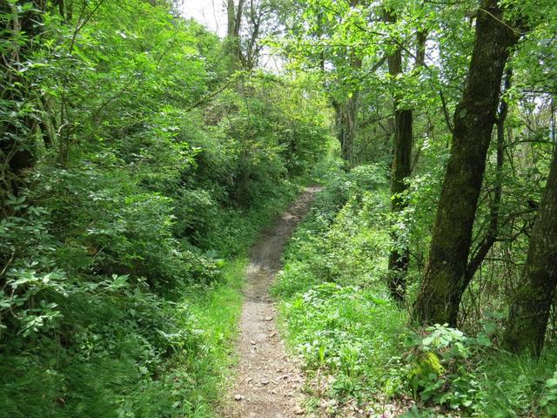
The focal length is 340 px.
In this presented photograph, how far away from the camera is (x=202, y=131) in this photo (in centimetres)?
1063

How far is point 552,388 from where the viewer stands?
106 inches

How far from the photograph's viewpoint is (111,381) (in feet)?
10.8

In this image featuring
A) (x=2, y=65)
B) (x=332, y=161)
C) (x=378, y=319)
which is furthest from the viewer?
(x=332, y=161)

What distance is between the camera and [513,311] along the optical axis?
3408mm

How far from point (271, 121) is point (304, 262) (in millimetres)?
7171

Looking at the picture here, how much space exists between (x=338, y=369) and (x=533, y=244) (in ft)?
9.16

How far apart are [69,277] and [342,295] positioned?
5.14 m

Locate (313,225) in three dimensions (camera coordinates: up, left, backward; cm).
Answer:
(-73, -152, -1451)

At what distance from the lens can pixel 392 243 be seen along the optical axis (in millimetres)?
5941

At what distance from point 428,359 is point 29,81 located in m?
4.78

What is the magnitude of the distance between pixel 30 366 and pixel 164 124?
10.2ft

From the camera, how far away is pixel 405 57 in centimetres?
686

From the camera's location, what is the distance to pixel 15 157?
3.17m

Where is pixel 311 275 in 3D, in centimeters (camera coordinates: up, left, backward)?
(-175, -86, -888)

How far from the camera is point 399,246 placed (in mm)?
5707

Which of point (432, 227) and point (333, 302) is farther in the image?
point (333, 302)

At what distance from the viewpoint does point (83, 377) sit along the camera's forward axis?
2986 mm

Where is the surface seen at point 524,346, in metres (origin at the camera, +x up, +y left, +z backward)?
(-1.35, -2.42, -3.31)

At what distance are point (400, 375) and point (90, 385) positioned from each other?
3.21 m

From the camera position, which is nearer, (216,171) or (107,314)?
(107,314)

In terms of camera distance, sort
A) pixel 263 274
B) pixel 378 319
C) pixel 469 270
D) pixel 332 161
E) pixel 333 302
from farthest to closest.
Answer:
1. pixel 332 161
2. pixel 263 274
3. pixel 333 302
4. pixel 378 319
5. pixel 469 270

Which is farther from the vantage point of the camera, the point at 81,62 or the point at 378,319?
the point at 378,319
